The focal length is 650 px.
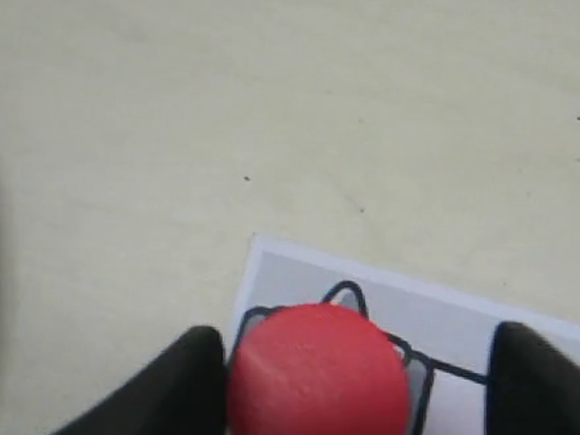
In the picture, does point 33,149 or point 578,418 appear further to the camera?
point 33,149

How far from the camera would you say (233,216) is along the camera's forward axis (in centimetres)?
19.0

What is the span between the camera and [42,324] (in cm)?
18.6

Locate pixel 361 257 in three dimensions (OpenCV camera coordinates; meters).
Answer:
(0.020, 0.011, 0.181)

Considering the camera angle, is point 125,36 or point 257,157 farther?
point 125,36

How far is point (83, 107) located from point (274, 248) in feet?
0.253

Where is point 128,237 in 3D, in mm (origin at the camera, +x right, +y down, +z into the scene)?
(-46, 6, 191)

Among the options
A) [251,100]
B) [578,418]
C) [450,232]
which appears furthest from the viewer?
[251,100]

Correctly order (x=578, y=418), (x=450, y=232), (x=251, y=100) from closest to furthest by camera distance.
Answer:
(x=578, y=418)
(x=450, y=232)
(x=251, y=100)

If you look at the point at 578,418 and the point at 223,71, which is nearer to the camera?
the point at 578,418

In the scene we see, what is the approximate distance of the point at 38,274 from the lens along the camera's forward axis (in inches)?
7.51

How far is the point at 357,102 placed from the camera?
19.8 cm

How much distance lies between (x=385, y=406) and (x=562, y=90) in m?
0.124

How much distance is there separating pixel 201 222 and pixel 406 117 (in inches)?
2.70

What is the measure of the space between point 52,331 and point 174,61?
9.0 cm

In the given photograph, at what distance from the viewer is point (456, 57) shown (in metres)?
0.199

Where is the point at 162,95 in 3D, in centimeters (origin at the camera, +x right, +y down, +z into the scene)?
(-3.9, -3.8, 20.6)

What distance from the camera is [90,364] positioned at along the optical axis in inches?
7.09

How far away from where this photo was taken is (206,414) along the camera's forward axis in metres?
0.085

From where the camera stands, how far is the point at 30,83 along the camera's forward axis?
21.3 cm

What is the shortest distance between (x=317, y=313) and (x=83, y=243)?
0.096 metres

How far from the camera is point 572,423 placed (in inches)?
3.15

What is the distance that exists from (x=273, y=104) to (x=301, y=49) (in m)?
0.021
